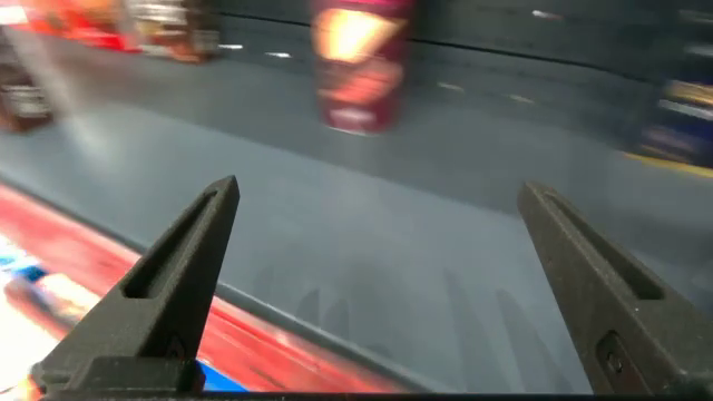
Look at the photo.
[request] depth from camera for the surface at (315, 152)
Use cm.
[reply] approximately 34.0 cm
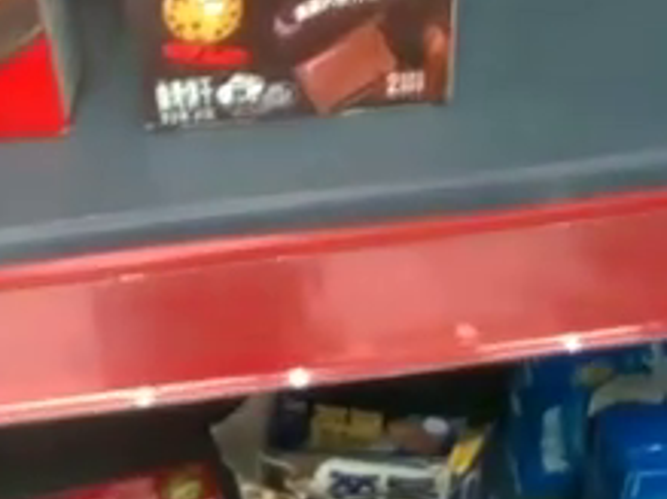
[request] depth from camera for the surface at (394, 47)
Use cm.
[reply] approximately 28.7 cm
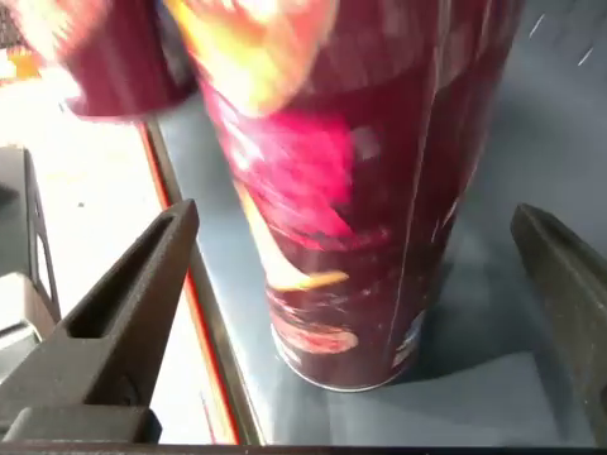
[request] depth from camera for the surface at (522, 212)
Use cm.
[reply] approximately 11.2 cm
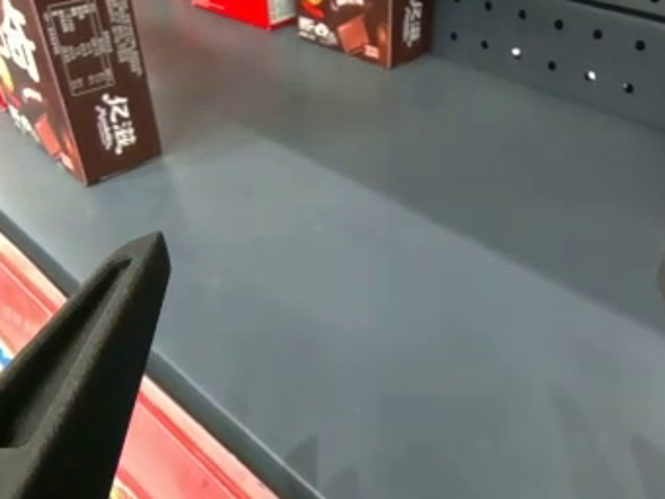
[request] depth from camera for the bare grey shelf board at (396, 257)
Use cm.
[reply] approximately 30.0 cm
